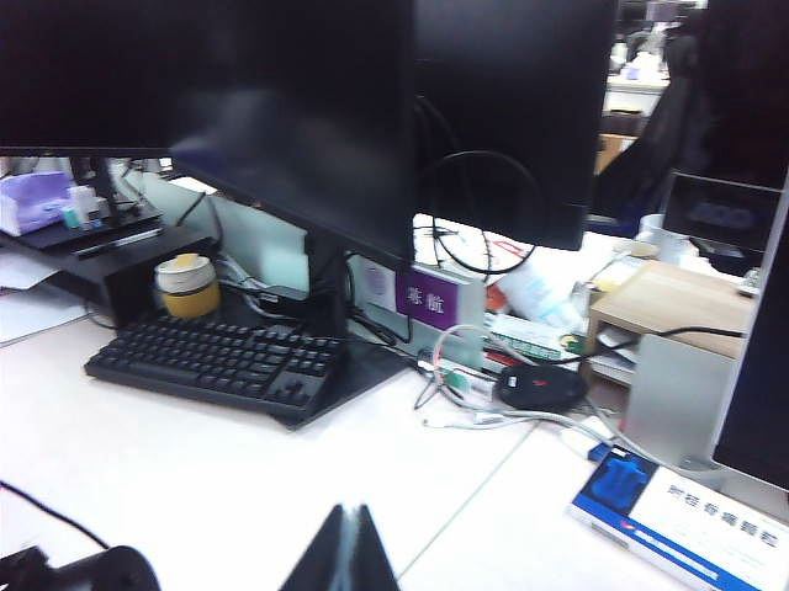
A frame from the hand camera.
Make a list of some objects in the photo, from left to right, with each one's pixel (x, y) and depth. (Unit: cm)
1. purple tissue pack: [33, 201], 98.9 cm
2. black computer monitor: [88, 78], 89.2 cm
3. yellow and white cup: [186, 283], 86.1 cm
4. white cable: [242, 277], 104.0 cm
5. black keyboard: [271, 371], 75.5 cm
6. black computer monitor: [300, 111], 57.9 cm
7. purple name plate: [432, 301], 77.5 cm
8. black computer monitor: [523, 80], 67.2 cm
9. black computer mouse: [523, 387], 72.7 cm
10. white cable: [560, 419], 70.2 cm
11. blue plastic part: [621, 479], 59.3 cm
12. blue and white box: [705, 538], 52.9 cm
13. black computer monitor: [732, 160], 64.5 cm
14. black computer monitor: [752, 436], 39.9 cm

